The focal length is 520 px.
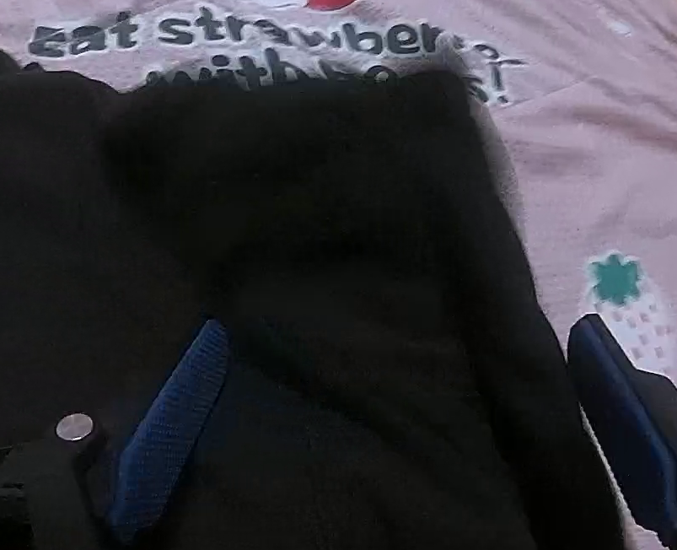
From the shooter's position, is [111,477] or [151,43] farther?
[151,43]

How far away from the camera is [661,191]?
0.26 meters

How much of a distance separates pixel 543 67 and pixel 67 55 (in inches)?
10.07

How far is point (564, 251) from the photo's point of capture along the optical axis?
0.733 ft

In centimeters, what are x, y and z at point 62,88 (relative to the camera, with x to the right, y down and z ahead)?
(-10.4, -6.3, 16.3)

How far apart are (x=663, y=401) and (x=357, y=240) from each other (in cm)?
10.9

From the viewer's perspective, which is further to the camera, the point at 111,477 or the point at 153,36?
the point at 153,36

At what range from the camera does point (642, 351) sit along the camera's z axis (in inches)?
8.43

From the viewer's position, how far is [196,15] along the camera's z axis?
0.21 meters

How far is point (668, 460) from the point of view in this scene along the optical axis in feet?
0.21

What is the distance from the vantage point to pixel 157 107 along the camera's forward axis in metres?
0.17

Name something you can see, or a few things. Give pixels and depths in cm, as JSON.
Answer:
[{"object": "black garment", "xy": [193, 296], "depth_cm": 15.3}, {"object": "pink strawberry-print bedspread", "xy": [606, 161], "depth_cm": 25.2}]

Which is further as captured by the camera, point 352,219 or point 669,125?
point 669,125

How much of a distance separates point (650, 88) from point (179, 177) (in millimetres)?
316

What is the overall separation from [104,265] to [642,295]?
23.5 cm

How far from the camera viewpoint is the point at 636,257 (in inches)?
9.27

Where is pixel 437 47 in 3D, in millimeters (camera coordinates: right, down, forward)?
(50, -117, 248)

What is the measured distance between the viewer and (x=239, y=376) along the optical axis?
145 mm
